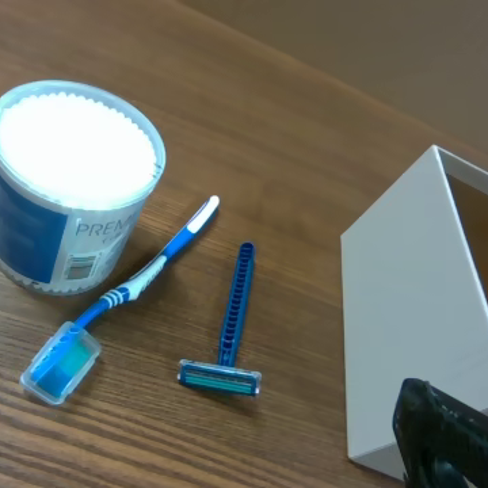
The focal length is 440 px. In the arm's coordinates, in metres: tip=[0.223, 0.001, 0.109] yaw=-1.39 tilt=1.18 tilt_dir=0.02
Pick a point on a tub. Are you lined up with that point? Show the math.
Tub: at (75, 183)
Where the gripper would land, going straight down: below the picture
Offset right in the picture ≈ -0.032 m
Offset up in the picture ≈ 0.107 m
Picture right, in the arm's axes = (cos(yaw), sin(yaw)) = (cos(-1.39), sin(-1.39)) = (0.180, -0.984)
Picture up, in the arm's axes = (-sin(yaw), cos(yaw)) = (0.984, 0.180)
Move = offset right × picture right + offset up × picture up = -0.032 × (0.180, -0.984) + 0.107 × (0.984, 0.180) = (0.100, 0.051) m
New position = tip + move = (0.223, 0.001) + (0.100, 0.051) = (0.323, 0.052) m
Length of the move = √(0.100² + 0.051²) = 0.112 m
Lined up (within 0.02 m)? 0.112 ≥ 0.02, so no
